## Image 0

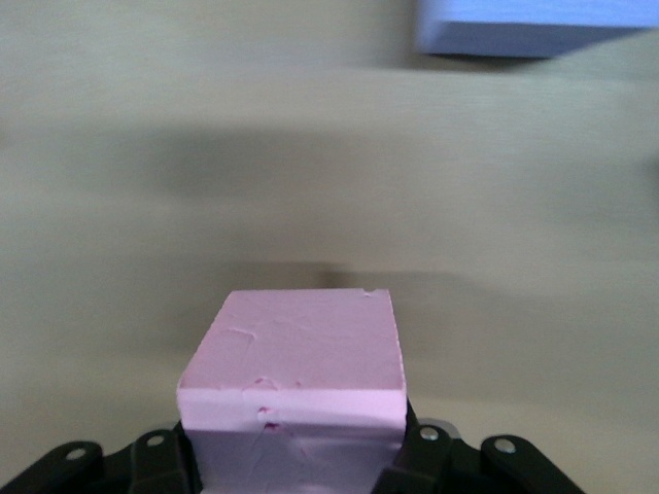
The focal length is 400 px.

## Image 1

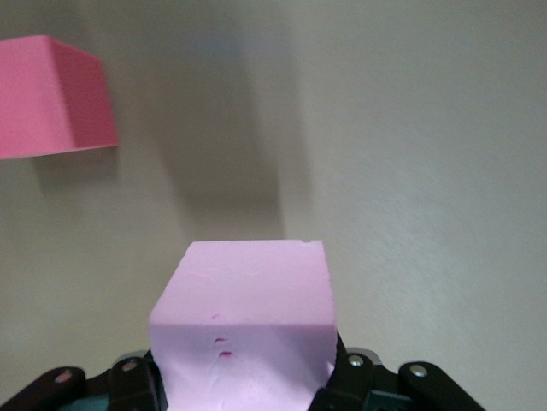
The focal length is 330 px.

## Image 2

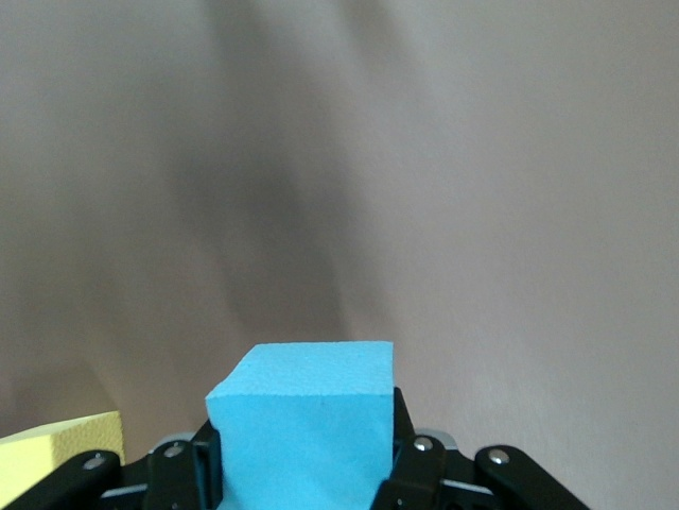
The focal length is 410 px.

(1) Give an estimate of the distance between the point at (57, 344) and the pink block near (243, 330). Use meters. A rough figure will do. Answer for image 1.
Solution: approximately 0.28 metres
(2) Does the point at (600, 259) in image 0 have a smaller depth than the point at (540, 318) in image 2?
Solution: yes
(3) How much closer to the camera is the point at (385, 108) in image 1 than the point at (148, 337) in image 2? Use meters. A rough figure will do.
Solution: 0.08 metres
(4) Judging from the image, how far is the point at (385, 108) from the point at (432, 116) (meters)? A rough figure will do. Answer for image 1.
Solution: approximately 0.03 metres
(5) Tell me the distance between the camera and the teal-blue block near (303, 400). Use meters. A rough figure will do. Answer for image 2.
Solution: approximately 0.11 metres
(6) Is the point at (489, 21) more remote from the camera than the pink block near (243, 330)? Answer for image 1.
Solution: yes
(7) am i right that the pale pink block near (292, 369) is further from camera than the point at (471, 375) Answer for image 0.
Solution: no
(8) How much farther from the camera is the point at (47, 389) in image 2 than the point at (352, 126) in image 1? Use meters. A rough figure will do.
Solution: 0.08 metres
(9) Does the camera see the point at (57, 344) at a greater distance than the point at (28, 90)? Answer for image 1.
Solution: yes
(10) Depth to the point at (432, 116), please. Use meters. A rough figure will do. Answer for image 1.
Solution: approximately 0.22 metres
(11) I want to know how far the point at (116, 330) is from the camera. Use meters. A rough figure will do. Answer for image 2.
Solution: approximately 0.30 metres
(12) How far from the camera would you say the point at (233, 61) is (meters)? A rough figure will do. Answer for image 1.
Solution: approximately 0.22 metres
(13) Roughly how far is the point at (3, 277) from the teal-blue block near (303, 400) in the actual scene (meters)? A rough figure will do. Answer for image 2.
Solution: approximately 0.33 metres
